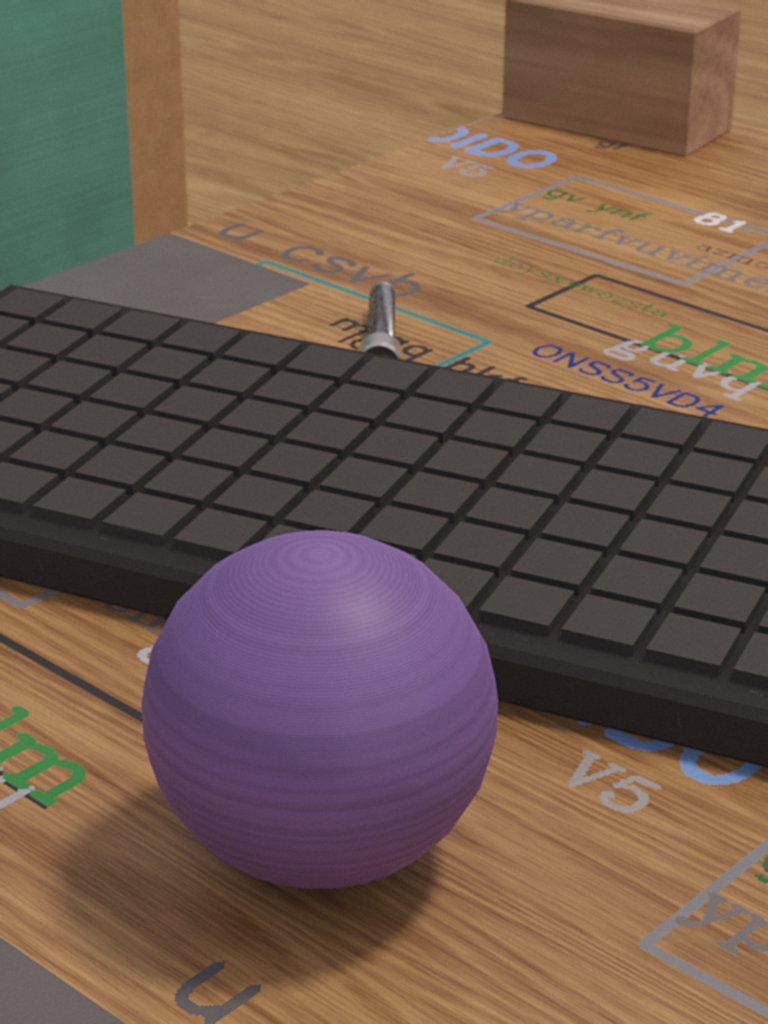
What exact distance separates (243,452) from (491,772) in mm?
127

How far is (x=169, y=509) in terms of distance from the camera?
51.1 cm

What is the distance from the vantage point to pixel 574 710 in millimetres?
460

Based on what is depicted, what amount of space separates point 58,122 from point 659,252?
0.437 m

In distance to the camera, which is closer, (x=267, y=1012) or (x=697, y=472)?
(x=267, y=1012)

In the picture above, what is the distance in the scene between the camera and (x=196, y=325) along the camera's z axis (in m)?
0.605

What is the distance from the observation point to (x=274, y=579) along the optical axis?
38.6 centimetres

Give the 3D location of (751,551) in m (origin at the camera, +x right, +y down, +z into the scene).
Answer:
(0.084, 0.009, 0.494)

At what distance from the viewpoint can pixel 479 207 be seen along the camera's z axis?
0.735 metres

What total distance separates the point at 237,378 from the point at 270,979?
0.220 m

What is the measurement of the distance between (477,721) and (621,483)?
0.475 ft

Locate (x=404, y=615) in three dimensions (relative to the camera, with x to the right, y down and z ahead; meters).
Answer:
(0.004, 0.018, 0.385)

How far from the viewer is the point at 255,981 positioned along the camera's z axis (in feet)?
1.279

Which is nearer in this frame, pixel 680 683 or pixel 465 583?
pixel 680 683

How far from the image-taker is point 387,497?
20.49 inches

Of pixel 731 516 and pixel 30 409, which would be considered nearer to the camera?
pixel 731 516

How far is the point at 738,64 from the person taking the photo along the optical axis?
319.9 centimetres

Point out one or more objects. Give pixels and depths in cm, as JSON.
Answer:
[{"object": "keyboard", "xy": [416, 460], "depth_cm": 53.3}, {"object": "bolt", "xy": [381, 322], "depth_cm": 62.5}]
